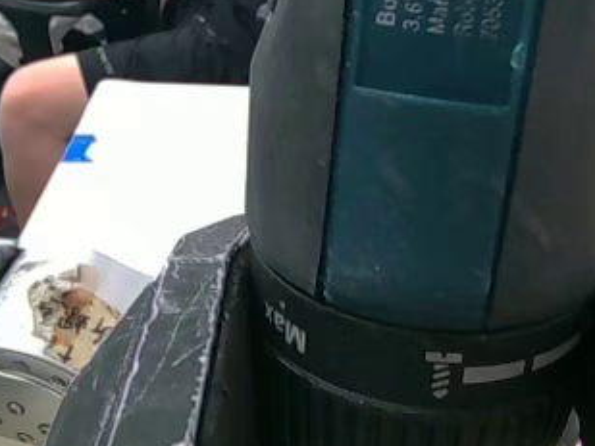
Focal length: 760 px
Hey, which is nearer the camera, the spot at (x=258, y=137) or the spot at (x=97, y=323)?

the spot at (x=258, y=137)

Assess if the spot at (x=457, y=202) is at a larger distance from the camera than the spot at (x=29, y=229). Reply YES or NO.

NO

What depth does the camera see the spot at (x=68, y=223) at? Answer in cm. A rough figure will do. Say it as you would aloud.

forty-six centimetres

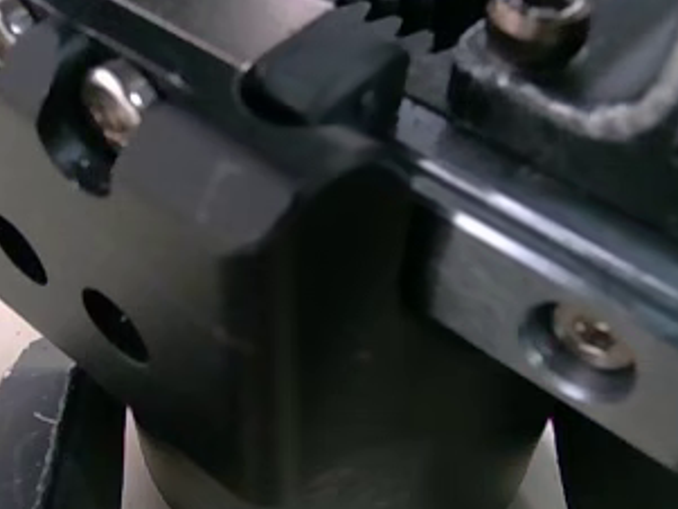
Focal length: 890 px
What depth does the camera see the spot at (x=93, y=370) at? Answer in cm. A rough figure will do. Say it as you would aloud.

six centimetres

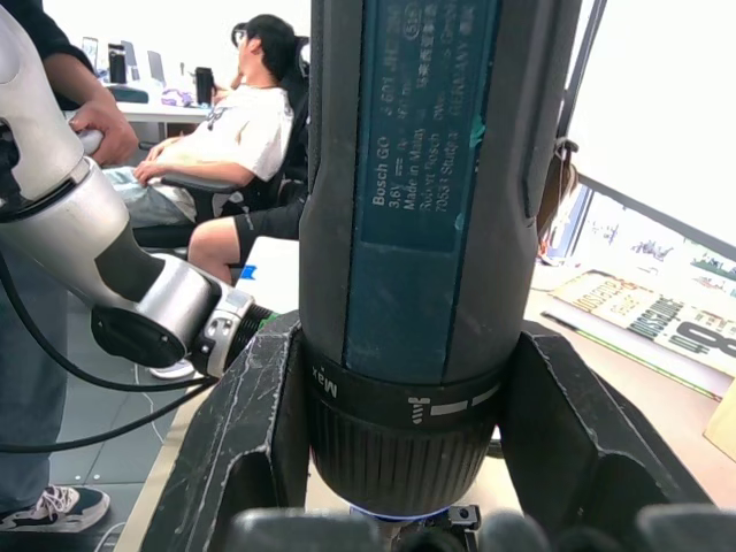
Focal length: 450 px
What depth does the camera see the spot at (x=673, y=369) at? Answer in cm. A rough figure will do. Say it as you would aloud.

fifty centimetres

